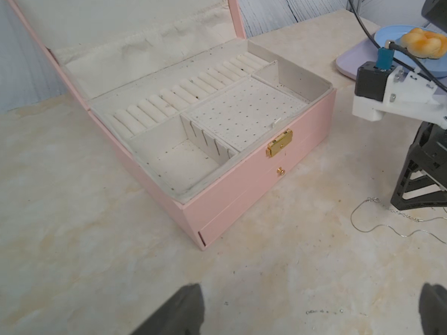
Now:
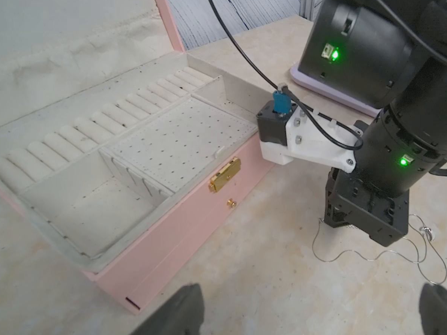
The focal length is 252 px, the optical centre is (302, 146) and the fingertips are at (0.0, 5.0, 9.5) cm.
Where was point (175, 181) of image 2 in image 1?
[240, 143]
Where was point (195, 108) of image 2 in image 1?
[255, 87]
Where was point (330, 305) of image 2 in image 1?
[363, 268]
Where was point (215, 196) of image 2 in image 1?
[270, 161]
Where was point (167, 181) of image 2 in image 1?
[234, 143]
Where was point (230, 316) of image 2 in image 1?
[276, 263]
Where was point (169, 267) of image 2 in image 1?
[229, 216]
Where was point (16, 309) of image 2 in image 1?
[115, 233]
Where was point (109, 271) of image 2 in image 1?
[191, 205]
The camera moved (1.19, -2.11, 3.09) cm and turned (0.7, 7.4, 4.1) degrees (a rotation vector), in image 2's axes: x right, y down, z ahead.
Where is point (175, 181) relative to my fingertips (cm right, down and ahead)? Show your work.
In image 1: (240, 143)
Lens distortion: small
With the camera's turn undone = (240, 143) rotated by (-0.7, -7.4, -4.1) degrees = (204, 152)
Shift in x = 204 - 175 = 29 px
Pixels from centre = 204 - 302 = -98 px
Depth = (focal length · move right - pixels from centre · move ahead) / shift = (252 · 1.19 - (-98) · 3.09) / 29 = (299.88 - (-302.82)) / 29 = 602.7 / 29 = 20.8 cm
Right of the camera ≈ -10.5 cm
Down from the camera ≈ 2.7 cm
From the fingertips = (right, down, depth) - fingertips = (-10.5, 2.7, 20.8) - (0.0, 5.0, 9.5) = (-10.5, -2.3, 11.3) cm
Between the fingers? no
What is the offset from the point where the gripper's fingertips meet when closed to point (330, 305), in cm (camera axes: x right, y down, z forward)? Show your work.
In image 1: (363, 268)
Lens distortion: small
With the camera's turn undone = (363, 268) rotated by (-0.7, -7.4, -4.1) degrees = (338, 265)
Shift in y = 265 - 305 = -40 px
Pixels from centre = 265 - 146 = 119 px
Depth = (focal length · move down - pixels from centre · move ahead) / shift = (252 · (-2.11) - 119 · 3.09) / (-40) = (-531.72 - 367.71) / (-40) = -899.43 / (-40) = 22.5 cm
Right of the camera ≈ 2.5 cm
Down from the camera ≈ 13.2 cm
From the fingertips = (right, down, depth) - fingertips = (2.5, 13.2, 22.5) - (0.0, 5.0, 9.5) = (2.5, 8.2, 13.0) cm
Between the fingers? no
